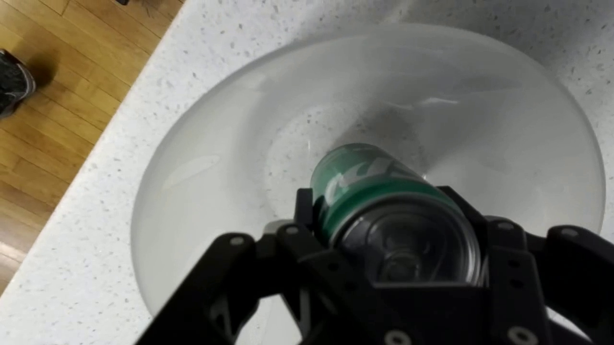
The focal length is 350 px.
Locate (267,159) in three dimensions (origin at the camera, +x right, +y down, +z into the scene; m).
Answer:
(-0.026, -0.009, 0.217)

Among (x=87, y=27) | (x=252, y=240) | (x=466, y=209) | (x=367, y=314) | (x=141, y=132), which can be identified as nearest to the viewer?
(x=367, y=314)

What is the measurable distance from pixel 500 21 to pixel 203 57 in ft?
0.546

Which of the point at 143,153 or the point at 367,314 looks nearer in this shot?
the point at 367,314

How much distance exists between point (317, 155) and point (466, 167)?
95mm

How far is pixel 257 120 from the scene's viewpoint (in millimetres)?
202

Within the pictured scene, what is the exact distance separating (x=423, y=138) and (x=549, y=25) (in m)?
0.092

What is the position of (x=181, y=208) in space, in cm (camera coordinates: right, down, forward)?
(-7.8, 2.1, 21.4)

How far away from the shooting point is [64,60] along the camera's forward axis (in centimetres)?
99.4

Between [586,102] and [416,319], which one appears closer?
[416,319]

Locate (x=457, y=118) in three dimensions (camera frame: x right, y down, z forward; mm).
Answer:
(88, -33, 209)

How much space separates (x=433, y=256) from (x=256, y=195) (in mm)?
127

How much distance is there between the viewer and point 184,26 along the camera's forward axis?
0.606 ft

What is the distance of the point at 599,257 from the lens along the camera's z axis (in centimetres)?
10.6

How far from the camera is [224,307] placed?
96 mm

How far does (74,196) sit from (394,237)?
0.640 feet

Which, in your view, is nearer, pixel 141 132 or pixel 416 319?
pixel 416 319

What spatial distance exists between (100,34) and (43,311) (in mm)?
948

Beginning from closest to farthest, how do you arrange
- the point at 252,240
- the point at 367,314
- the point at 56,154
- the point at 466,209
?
the point at 367,314, the point at 252,240, the point at 466,209, the point at 56,154

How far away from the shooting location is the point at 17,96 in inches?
37.53

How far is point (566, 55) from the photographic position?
20.8cm

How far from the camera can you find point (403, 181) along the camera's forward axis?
0.133m

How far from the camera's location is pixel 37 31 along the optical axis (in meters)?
0.959
